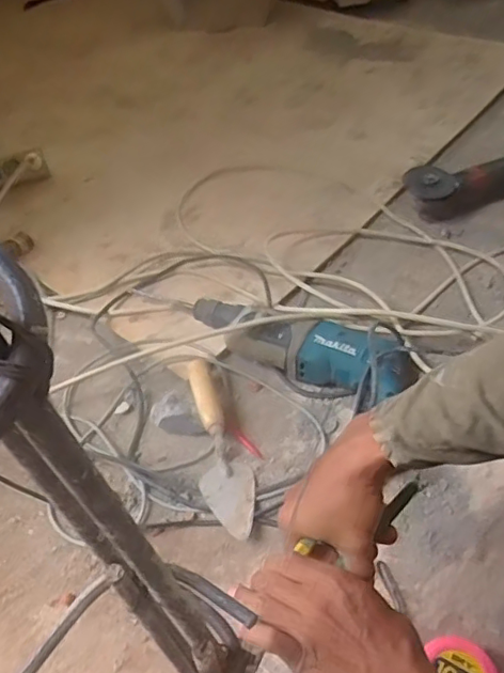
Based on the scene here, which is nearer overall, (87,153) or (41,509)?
(41,509)

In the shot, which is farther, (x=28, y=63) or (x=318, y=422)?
(x=28, y=63)

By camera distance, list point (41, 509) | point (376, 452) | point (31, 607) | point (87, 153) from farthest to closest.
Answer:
point (87, 153) > point (41, 509) > point (31, 607) > point (376, 452)

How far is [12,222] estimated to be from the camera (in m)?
1.162

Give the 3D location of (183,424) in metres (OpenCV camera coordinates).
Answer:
(-0.096, 0.124, 0.842)

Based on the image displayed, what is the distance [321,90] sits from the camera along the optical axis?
1.426 meters

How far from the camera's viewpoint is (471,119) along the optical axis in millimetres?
1351

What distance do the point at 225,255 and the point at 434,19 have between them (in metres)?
1.266

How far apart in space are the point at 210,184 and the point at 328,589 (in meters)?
0.922

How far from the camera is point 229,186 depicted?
1197 mm

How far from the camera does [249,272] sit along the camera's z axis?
103.2 cm

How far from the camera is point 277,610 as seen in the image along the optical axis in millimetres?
440

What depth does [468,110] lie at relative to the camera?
4.476 feet

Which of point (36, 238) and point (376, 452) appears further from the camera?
point (36, 238)

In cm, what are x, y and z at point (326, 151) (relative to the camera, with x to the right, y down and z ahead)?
(15.1, -37.7, 125.5)

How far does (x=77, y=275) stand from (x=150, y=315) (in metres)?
0.177

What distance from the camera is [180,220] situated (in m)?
1.157

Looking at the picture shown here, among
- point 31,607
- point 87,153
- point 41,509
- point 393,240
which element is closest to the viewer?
point 31,607

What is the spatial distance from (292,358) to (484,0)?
1566mm

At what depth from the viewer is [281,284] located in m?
1.026

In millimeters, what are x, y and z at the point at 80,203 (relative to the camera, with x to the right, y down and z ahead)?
(-335, -258, 1198)

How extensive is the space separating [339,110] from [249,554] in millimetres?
998

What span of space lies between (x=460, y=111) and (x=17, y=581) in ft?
4.098
